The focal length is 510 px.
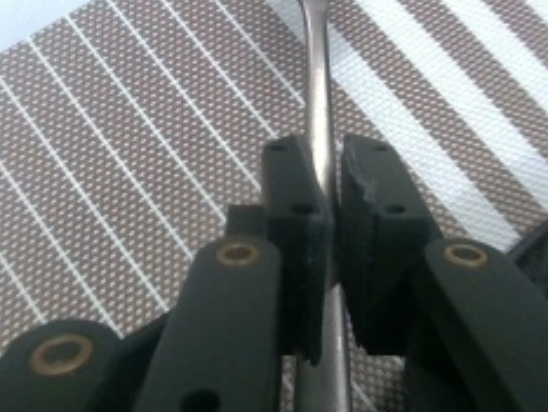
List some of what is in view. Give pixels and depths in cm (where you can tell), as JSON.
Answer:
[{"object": "fork", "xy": [316, 88]}, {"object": "striped mat", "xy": [27, 182], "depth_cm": 13.5}]

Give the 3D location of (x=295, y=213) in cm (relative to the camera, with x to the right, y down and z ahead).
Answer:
(0.4, 0.1, 9.0)

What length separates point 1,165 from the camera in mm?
136

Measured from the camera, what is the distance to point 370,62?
0.150 m

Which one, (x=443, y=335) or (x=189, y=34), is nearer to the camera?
(x=443, y=335)

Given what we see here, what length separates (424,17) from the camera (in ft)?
0.512

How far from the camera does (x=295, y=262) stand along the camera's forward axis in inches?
3.48

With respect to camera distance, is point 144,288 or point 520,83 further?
point 520,83

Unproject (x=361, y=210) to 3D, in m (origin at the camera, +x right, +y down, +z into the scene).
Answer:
(0.016, 0.001, 0.092)

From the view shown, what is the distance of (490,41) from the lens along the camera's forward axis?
15.5cm

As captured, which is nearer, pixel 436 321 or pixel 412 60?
pixel 436 321

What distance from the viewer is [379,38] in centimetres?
15.3

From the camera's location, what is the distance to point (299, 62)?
5.88 inches

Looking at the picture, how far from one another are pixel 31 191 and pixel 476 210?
11.8cm

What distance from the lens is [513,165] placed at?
143 mm

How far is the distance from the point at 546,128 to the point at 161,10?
0.117m

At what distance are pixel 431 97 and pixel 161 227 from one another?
85 millimetres

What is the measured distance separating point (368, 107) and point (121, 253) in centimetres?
7.8
